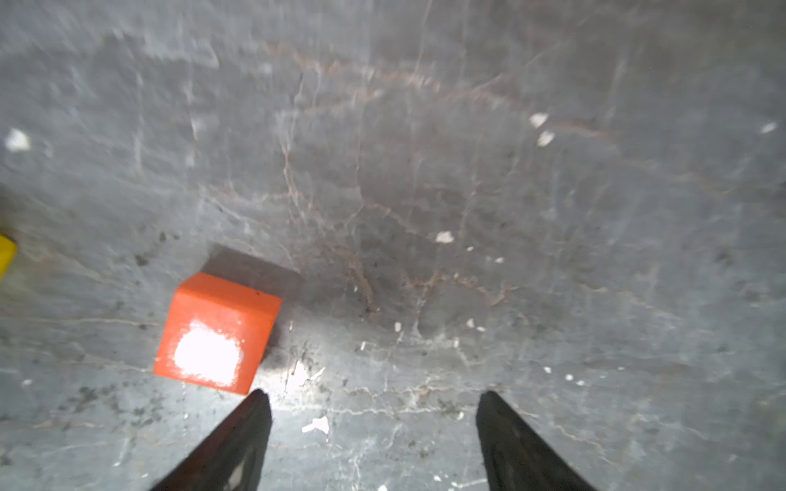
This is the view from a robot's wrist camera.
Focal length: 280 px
Q: What left-right shift would put the TCP in line with the block @ (217, 332)?
A. right: 0.050 meters
B. left: 0.050 meters
A: B
Q: In the wrist image, what vertical offset does the block @ (217, 332) have from the end effector's pointing axis?
A. down: 0.028 meters
B. up: 0.028 meters
A: B
